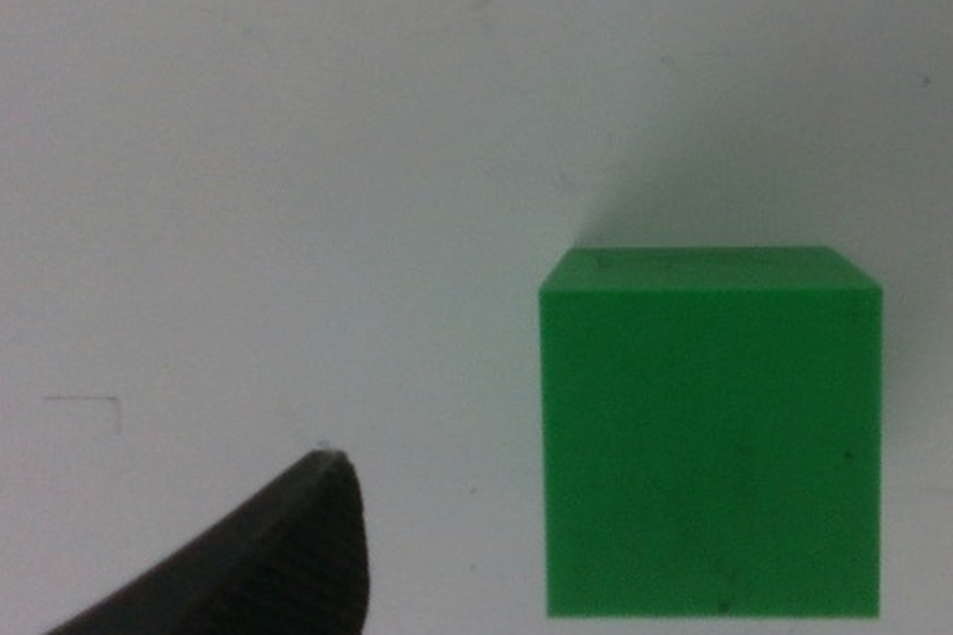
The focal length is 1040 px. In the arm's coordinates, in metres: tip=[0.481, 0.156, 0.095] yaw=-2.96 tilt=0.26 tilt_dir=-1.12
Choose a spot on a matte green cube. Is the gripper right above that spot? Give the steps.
Matte green cube: pixel (709, 342)
Spot straight below the gripper: (683, 456)
Error right in the image ~ 0.004 m
Error up in the image ~ 0.017 m
Image right, in the arm's axes = (cos(yaw), sin(yaw)) = (cos(-2.96), sin(-2.96)) = (-0.984, -0.181)
Image up, in the arm's axes = (-sin(yaw), cos(yaw)) = (0.181, -0.984)
Move = error right * image right + error up * image up = 0.004 * (-0.984, -0.181) + 0.017 * (0.181, -0.984) = (-0.001, -0.017) m
Target = tip + move = (0.481, 0.156) + (-0.001, -0.017) = (0.480, 0.139) m
Length of the move = sqrt((-0.001)**2 + (-0.017)**2) = 0.017 m
Lined up (within 0.02 m)? 0.017 < 0.02, so yes
